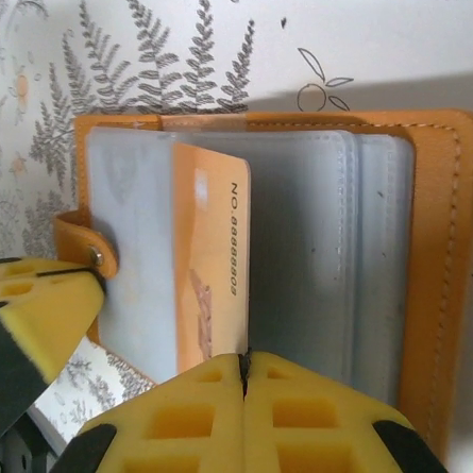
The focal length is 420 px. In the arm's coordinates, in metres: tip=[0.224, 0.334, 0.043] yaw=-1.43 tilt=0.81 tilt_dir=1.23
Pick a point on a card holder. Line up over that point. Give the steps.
Card holder: at (443, 137)
Spot straight below the gripper: (290, 350)
Offset right in the picture: about 0.034 m
Offset up in the picture: about 0.052 m
Picture right, in the arm's axes = (cos(yaw), sin(yaw)) = (cos(-1.43), sin(-1.43)) = (0.140, -0.990)
Picture up, in the arm's axes = (-sin(yaw), cos(yaw)) = (0.990, 0.140)
Move = offset right * picture right + offset up * picture up = 0.034 * (0.140, -0.990) + 0.052 * (0.990, 0.140) = (0.056, -0.026) m
Goal = tip + move = (0.224, 0.334) + (0.056, -0.026) = (0.280, 0.308) m
Length of the move = sqrt(0.056^2 + (-0.026)^2) = 0.062 m
Lined up before moving (within 0.02 m)? 0.062 >= 0.02, so no
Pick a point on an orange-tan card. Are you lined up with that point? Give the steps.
Orange-tan card: at (209, 180)
Spot straight below the gripper: (290, 350)
Offset right in the picture: about -0.012 m
Offset up in the picture: about 0.044 m
Picture right, in the arm's axes = (cos(yaw), sin(yaw)) = (cos(-1.43), sin(-1.43)) = (0.140, -0.990)
Picture up, in the arm's axes = (-sin(yaw), cos(yaw)) = (0.990, 0.140)
Move = offset right * picture right + offset up * picture up = -0.012 * (0.140, -0.990) + 0.044 * (0.990, 0.140) = (0.042, 0.018) m
Goal = tip + move = (0.224, 0.334) + (0.042, 0.018) = (0.266, 0.352) m
Length of the move = sqrt(0.042^2 + 0.018^2) = 0.046 m
Lined up (within 0.02 m)? 0.046 >= 0.02, so no
